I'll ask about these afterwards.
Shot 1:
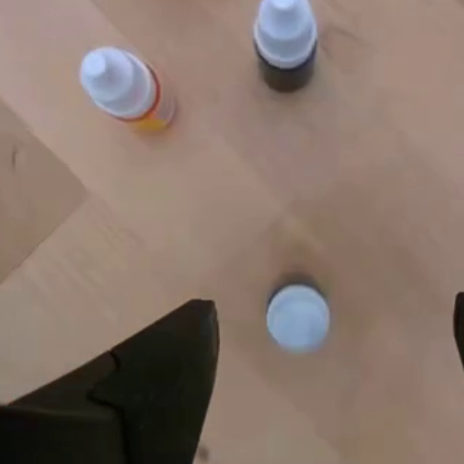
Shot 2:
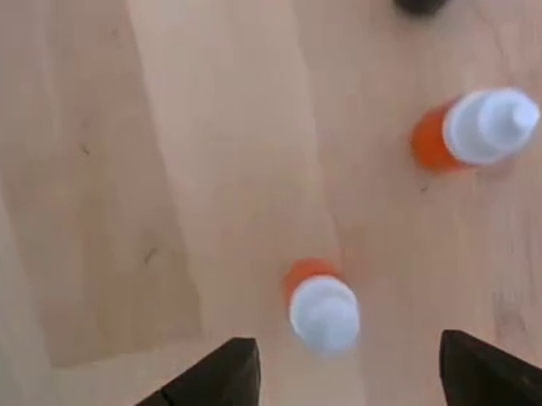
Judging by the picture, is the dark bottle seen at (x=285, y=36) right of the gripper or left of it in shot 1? left
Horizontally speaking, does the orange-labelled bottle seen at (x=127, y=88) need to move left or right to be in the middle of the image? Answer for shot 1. right
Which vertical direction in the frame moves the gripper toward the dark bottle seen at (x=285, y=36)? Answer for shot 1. up
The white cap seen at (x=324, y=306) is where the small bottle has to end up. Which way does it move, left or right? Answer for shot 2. left
